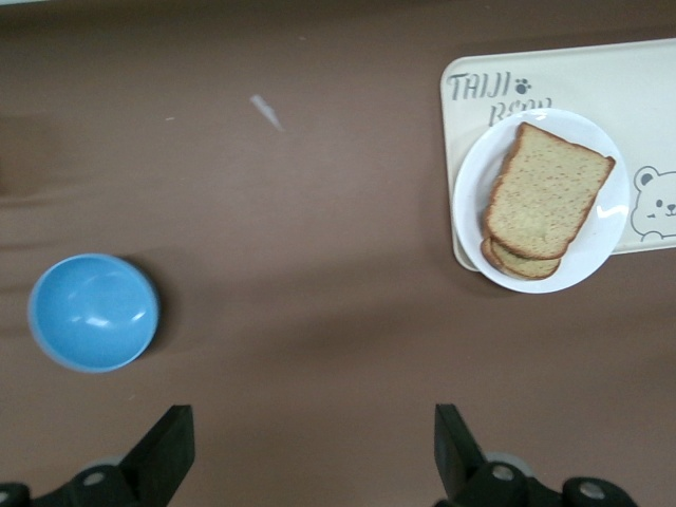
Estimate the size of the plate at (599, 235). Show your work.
Real size ~ 23.1 cm
Edges: (540, 109), (540, 293)
Apparent size = 293 - 109 = 184 px
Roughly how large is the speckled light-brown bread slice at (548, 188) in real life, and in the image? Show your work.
Real size ~ 14.2 cm
Edges: (520, 256), (567, 142)
Apparent size = sqrt((567 - 520)**2 + (256 - 142)**2) = 123 px
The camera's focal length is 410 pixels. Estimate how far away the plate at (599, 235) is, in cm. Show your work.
Depth = focal length * real size / apparent size = 410 * 23.1 / 184 = 51.5 cm
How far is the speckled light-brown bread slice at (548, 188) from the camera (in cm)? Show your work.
Depth = focal length * real size / apparent size = 410 * 14.2 / 123 = 47.3 cm
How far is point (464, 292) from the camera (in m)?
0.535
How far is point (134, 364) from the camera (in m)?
0.516
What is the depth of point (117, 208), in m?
0.494
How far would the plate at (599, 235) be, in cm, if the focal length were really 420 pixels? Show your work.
Depth = focal length * real size / apparent size = 420 * 23.1 / 184 = 52.7 cm
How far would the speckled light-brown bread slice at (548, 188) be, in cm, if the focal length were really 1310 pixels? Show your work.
Depth = focal length * real size / apparent size = 1310 * 14.2 / 123 = 151.2 cm
